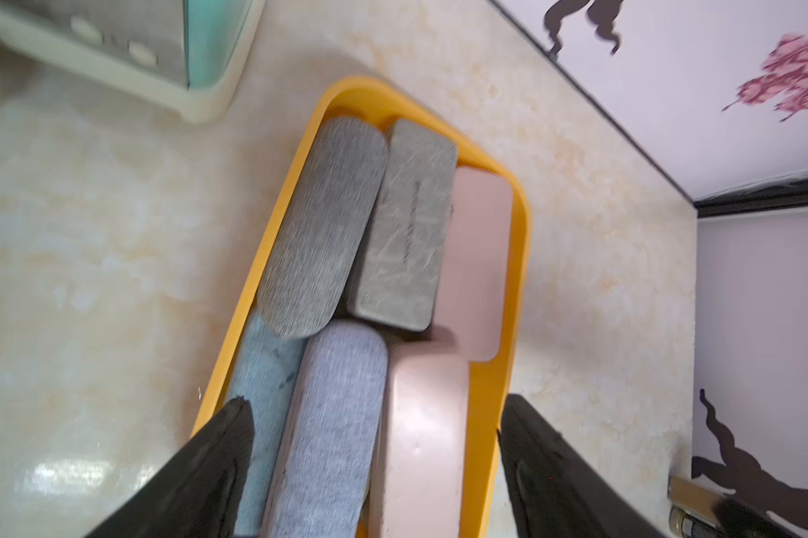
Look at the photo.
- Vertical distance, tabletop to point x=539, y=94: 0.0 centimetres.
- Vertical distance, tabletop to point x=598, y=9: 5.8 centimetres.
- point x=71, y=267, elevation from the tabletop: 0.0 centimetres.
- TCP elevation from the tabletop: 19.8 centimetres.
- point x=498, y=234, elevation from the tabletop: 7.3 centimetres.
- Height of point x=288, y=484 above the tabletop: 7.1 centimetres.
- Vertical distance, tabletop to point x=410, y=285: 7.2 centimetres.
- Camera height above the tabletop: 28.8 centimetres.
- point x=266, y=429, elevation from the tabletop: 3.5 centimetres.
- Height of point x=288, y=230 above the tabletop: 6.6 centimetres.
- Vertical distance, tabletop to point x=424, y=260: 7.2 centimetres.
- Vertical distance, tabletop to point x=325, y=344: 6.5 centimetres.
